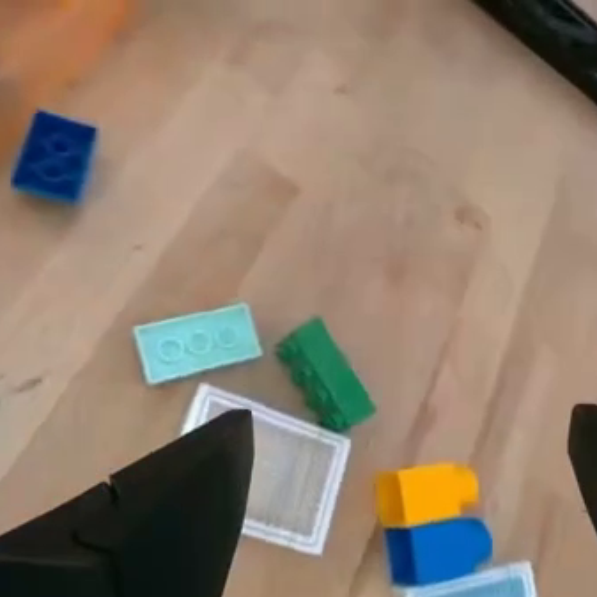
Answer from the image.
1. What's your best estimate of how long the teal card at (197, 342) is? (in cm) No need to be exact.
Estimated 6 cm.
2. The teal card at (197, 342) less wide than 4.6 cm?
Yes.
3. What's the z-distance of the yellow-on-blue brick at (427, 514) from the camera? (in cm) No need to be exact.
It's 32 cm away.
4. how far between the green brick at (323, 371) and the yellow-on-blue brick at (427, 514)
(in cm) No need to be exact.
They're about 10 cm apart.
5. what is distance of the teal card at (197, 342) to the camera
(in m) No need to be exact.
0.31 m or so.
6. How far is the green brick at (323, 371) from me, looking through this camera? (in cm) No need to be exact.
The green brick at (323, 371) sits about 32 cm away.
